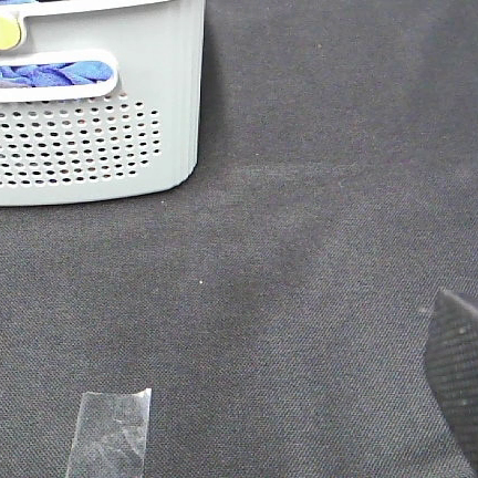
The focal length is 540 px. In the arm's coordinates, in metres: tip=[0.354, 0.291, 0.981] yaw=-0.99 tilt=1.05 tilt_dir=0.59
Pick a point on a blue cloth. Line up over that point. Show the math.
Blue cloth: at (28, 73)
Going straight down, the gripper lands: below the image
Offset right in the image ≈ -0.140 m
Offset up in the image ≈ 0.283 m
Image right, in the arm's axes = (cos(yaw), sin(yaw)) = (cos(-0.99), sin(-0.99)) = (0.549, -0.836)
Image up, in the arm's axes = (-sin(yaw), cos(yaw)) = (0.836, 0.549)
Move = offset right * image right + offset up * image up = -0.140 * (0.549, -0.836) + 0.283 * (0.836, 0.549) = (0.160, 0.272) m
Target = tip + move = (0.354, 0.291) + (0.160, 0.272) = (0.514, 0.563) m
Distance to move = sqrt(0.160^2 + 0.272^2) = 0.316 m
Lined up already (within 0.02 m)? 0.316 >= 0.02, so no
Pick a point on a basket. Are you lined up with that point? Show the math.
Basket: at (51, 136)
Going straight down, the gripper lands: below the image
Offset right in the image ≈ -0.109 m
Offset up in the image ≈ 0.215 m
Image right, in the arm's axes = (cos(yaw), sin(yaw)) = (cos(-0.99), sin(-0.99)) = (0.549, -0.836)
Image up, in the arm's axes = (-sin(yaw), cos(yaw)) = (0.836, 0.549)
Move = offset right * image right + offset up * image up = -0.109 * (0.549, -0.836) + 0.215 * (0.836, 0.549) = (0.120, 0.209) m
Target = tip + move = (0.354, 0.291) + (0.120, 0.209) = (0.474, 0.500) m
Distance to move = sqrt(0.120^2 + 0.209^2) = 0.241 m
Lined up (within 0.02 m)? 0.241 >= 0.02, so no
